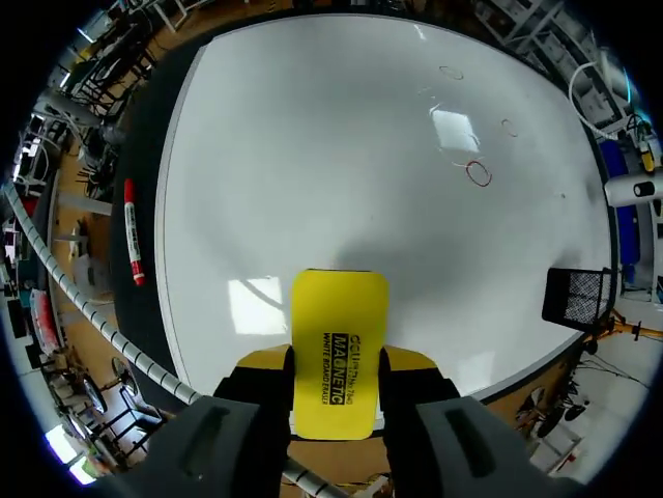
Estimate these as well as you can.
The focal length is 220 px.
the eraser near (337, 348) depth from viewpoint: 4 in
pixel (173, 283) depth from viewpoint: 7 in
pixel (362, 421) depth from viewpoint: 4 in
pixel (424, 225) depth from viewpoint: 7 in
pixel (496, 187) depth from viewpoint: 7 in
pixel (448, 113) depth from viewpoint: 7 in
